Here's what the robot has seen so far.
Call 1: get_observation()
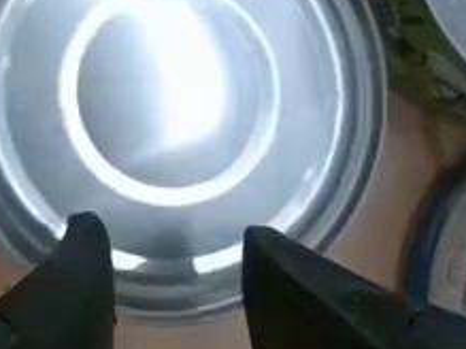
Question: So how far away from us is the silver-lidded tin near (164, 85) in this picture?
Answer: about 12.6 cm

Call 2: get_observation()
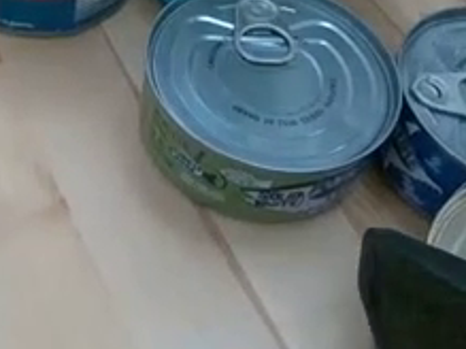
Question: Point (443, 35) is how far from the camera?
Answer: about 26.2 cm

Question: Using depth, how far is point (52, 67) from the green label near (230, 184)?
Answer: about 8.8 cm

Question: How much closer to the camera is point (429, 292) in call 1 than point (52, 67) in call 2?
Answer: 8.6 cm

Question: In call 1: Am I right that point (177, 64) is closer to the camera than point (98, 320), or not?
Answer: no

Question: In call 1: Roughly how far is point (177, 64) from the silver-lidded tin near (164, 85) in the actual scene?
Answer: about 0.5 cm

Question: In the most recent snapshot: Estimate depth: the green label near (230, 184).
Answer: about 21.8 cm

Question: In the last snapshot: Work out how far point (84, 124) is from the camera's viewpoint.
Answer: about 24.2 cm

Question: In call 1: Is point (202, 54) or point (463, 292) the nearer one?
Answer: point (202, 54)

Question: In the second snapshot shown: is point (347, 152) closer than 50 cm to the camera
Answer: yes

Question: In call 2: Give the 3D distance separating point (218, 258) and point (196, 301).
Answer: about 1.7 cm

